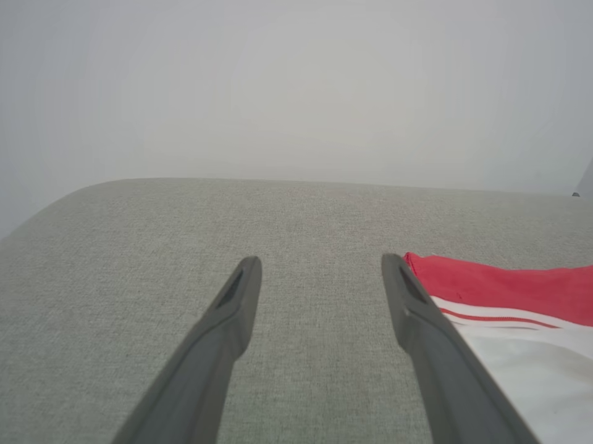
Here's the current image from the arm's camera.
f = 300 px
Q: distance from camera to point (379, 106)? A rough figure will do. Reply in plain English.
A: 54 cm from the camera.
Q: distance from camera to point (340, 343)? A rough figure will do. Reply in plain English.
A: 20 cm from the camera.
Q: distance from camera to point (424, 171)? A rough figure will do. Reply in plain English.
A: 60 cm from the camera.
Q: distance from camera to point (254, 73)? A rough figure will do. Reply in plain English.
A: 52 cm from the camera.
Q: distance from camera to point (445, 397)? A rough figure will do. Reply in plain English.
A: 6 cm from the camera.
Q: distance from camera to point (45, 169)? A rough figure will do. Reply in plain English.
A: 66 cm from the camera.
Q: Tell me the distance between the camera and point (374, 327). A rough figure will do. Reply in plain English.
A: 21 cm from the camera.
